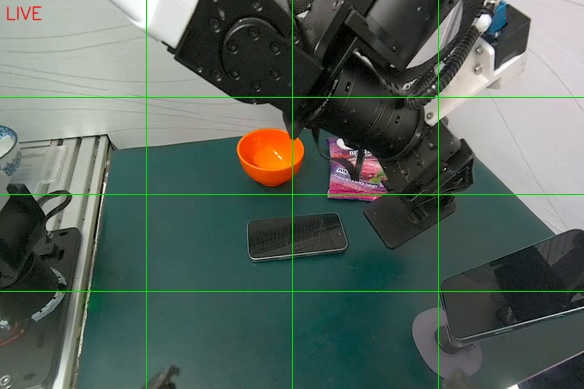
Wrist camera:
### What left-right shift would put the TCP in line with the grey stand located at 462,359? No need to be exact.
19 centimetres to the right

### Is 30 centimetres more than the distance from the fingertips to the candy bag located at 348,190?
no

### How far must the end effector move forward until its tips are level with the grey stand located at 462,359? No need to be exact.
19 centimetres

